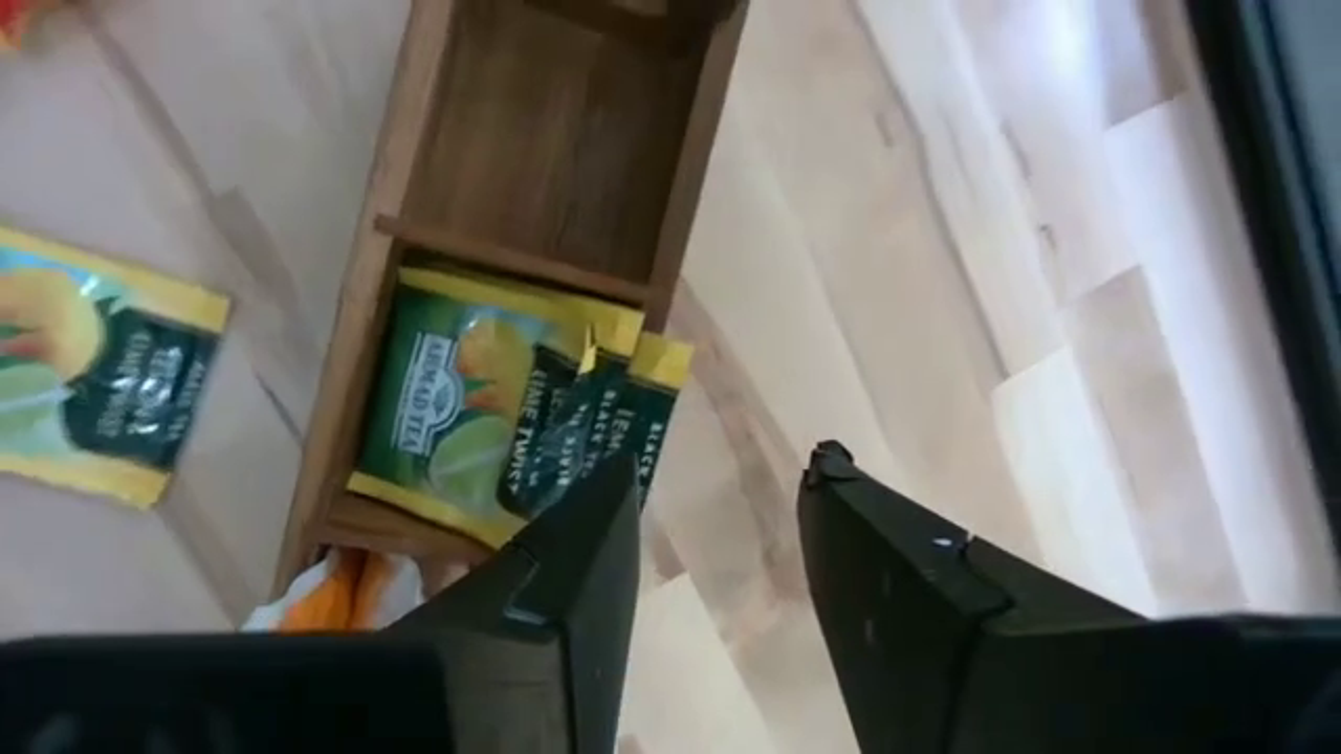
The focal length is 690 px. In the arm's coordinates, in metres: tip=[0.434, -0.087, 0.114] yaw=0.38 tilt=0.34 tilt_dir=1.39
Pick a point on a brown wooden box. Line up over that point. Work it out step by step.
Brown wooden box: at (560, 93)
Going straight down, the gripper lands at: (663, 430)
Gap right in the image ≈ -0.023 m
Gap up in the image ≈ 0.096 m
Image right, in the arm's axes = (cos(yaw), sin(yaw)) = (cos(0.38), sin(0.38)) = (0.929, 0.371)
Image up, in the arm's axes = (-sin(yaw), cos(yaw)) = (-0.371, 0.929)
Move = gap right * image right + gap up * image up = -0.023 * (0.929, 0.371) + 0.096 * (-0.371, 0.929) = (-0.057, 0.081) m
Goal = tip + move = (0.434, -0.087) + (-0.057, 0.081) = (0.377, -0.006) m
Length of the move = sqrt((-0.057)^2 + 0.081^2) = 0.099 m
Lined up already (within 0.02 m)? 0.099 >= 0.02, so no
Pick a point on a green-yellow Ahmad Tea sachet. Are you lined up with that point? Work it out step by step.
Green-yellow Ahmad Tea sachet: at (110, 327)
Going straight down, the gripper lands at: (663, 430)
Gap right in the image ≈ -0.148 m
Gap up in the image ≈ 0.025 m
Image right, in the arm's axes = (cos(yaw), sin(yaw)) = (cos(0.38), sin(0.38)) = (0.929, 0.371)
Image up, in the arm's axes = (-sin(yaw), cos(yaw)) = (-0.371, 0.929)
Move = gap right * image right + gap up * image up = -0.148 * (0.929, 0.371) + 0.025 * (-0.371, 0.929) = (-0.147, -0.032) m
Goal = tip + move = (0.434, -0.087) + (-0.147, -0.032) = (0.287, -0.119) m
Length of the move = sqrt((-0.147)^2 + (-0.032)^2) = 0.150 m
Lined up (within 0.02 m)? 0.150 >= 0.02, so no
